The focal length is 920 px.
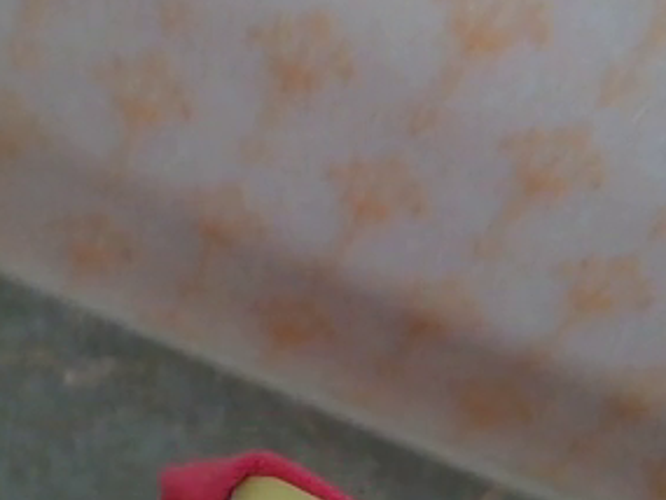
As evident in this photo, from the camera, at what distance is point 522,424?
0.639 meters

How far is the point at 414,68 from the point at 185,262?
0.659 feet

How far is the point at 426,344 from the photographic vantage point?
0.601 metres

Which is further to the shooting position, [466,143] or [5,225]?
[5,225]

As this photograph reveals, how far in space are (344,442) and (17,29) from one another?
1.076ft

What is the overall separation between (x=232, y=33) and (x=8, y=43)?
0.129 meters

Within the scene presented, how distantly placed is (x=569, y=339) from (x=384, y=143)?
0.585ft

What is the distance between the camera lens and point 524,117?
481 millimetres

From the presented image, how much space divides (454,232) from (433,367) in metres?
0.116

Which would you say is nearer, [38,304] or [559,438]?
[38,304]

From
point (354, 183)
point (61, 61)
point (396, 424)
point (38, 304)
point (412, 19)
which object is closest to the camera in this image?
point (412, 19)

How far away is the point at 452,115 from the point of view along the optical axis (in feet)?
1.589

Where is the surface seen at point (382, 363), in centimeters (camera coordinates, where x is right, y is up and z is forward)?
(3.1, -7.4, 61.8)

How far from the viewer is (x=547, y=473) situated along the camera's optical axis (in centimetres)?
65.8

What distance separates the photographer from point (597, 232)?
1.723 ft

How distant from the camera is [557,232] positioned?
528mm

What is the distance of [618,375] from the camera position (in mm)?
597

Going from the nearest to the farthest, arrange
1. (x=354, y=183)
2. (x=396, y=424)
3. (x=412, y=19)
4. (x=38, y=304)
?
(x=412, y=19)
(x=354, y=183)
(x=38, y=304)
(x=396, y=424)

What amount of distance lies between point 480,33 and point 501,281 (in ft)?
0.539

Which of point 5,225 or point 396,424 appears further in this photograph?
point 396,424

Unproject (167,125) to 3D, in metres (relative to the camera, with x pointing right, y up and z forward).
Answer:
(-0.094, 0.071, 0.510)

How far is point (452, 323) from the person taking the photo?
0.585 m

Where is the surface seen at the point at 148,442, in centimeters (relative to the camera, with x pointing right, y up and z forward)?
(-11.0, -11.4, 54.4)
